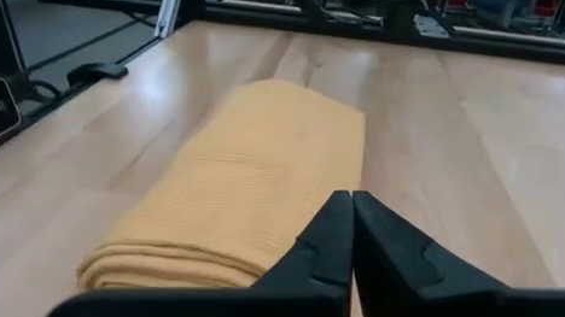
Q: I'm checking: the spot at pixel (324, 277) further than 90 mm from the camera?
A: nope
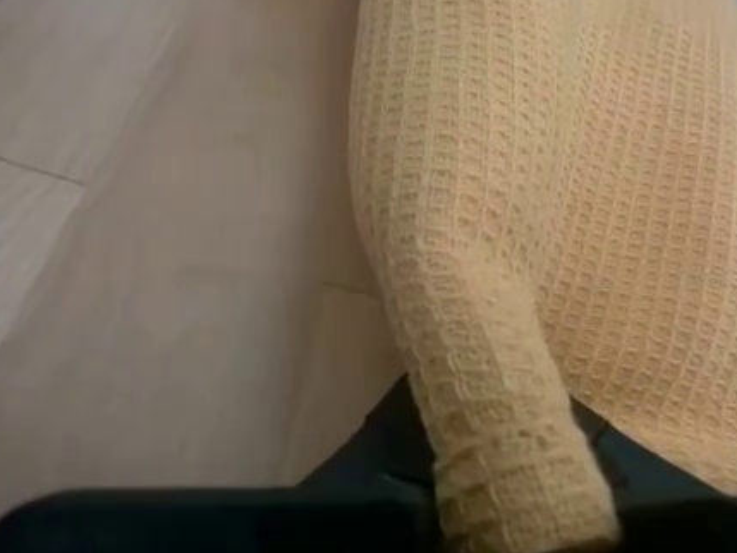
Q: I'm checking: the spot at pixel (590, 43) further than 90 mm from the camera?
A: yep
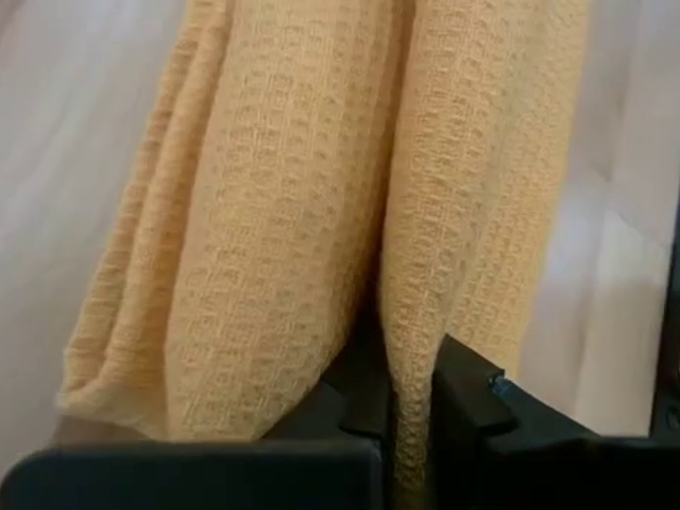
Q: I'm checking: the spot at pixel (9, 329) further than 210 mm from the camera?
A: nope
